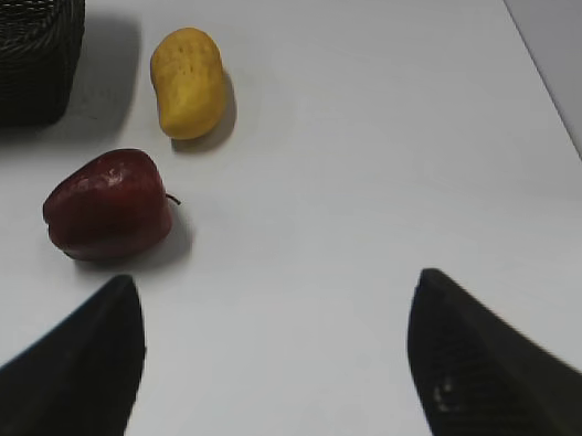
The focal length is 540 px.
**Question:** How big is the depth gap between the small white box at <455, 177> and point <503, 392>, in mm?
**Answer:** I don't see the small white box anywhere in the frame.

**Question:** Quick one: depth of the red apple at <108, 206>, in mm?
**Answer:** ~332mm

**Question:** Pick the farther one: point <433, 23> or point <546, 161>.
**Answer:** point <433, 23>

